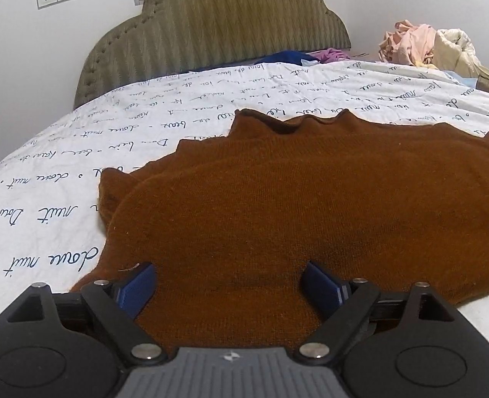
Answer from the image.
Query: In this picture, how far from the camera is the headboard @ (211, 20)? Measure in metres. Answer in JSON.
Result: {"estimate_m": 1.201}
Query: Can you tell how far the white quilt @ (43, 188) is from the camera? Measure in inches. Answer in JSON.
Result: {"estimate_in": 10.2}
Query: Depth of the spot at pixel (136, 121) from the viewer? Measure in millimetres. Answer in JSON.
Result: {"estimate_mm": 421}
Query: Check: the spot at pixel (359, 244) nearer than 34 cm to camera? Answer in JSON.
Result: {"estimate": true}
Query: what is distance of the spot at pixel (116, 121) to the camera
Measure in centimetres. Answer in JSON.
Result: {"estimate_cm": 43.2}
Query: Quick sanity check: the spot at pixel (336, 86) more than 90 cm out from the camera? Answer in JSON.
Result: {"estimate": false}
